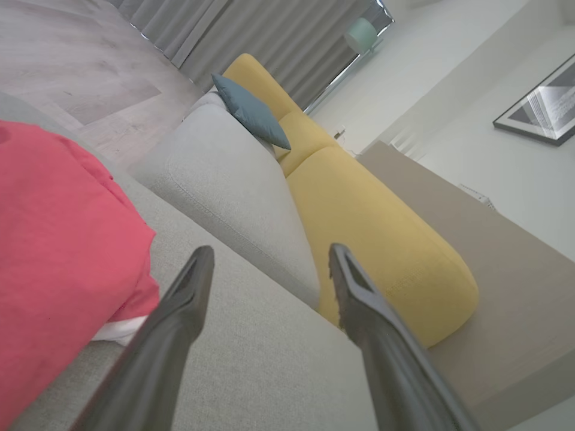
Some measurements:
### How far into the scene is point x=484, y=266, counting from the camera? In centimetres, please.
Point x=484, y=266 sits about 95.1 centimetres away.

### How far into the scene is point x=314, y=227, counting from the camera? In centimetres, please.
Point x=314, y=227 sits about 116.4 centimetres away.

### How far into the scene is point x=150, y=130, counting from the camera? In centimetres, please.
Point x=150, y=130 sits about 152.4 centimetres away.

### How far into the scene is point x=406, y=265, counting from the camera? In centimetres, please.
Point x=406, y=265 sits about 76.3 centimetres away.

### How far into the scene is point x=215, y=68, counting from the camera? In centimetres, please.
Point x=215, y=68 sits about 334.2 centimetres away.

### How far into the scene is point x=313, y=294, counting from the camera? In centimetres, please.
Point x=313, y=294 sits about 80.3 centimetres away.

